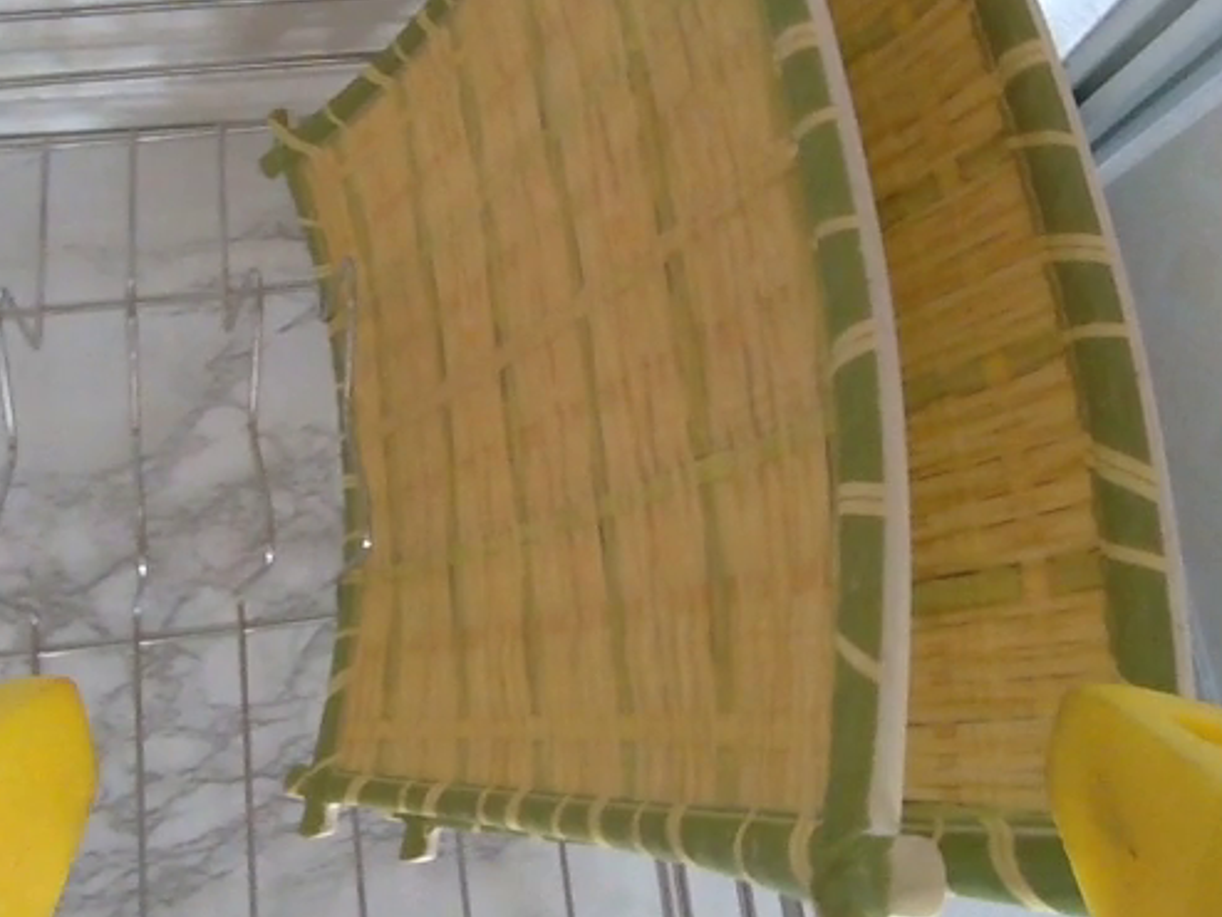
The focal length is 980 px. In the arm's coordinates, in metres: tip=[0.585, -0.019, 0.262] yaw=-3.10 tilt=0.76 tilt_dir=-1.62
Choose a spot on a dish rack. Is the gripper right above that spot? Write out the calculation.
Dish rack: at (55, 422)
Going straight down, the gripper lands at: (523, 706)
Gap right in the image ≈ -0.158 m
Gap up in the image ≈ 0.090 m
Image right, in the arm's axes = (cos(yaw), sin(yaw)) = (cos(-3.10), sin(-3.10)) = (-0.999, -0.042)
Image up, in the arm's axes = (-sin(yaw), cos(yaw)) = (0.042, -0.999)
Move = gap right · image right + gap up · image up = -0.158 · (-0.999, -0.042) + 0.090 · (0.042, -0.999) = (0.162, -0.083) m
Target = tip + move = (0.585, -0.019) + (0.162, -0.083) = (0.747, -0.102) m
Length of the move = √(0.162² + (-0.083)²) = 0.182 m
Lined up (within 0.02 m)? 0.182 ≥ 0.02, so no
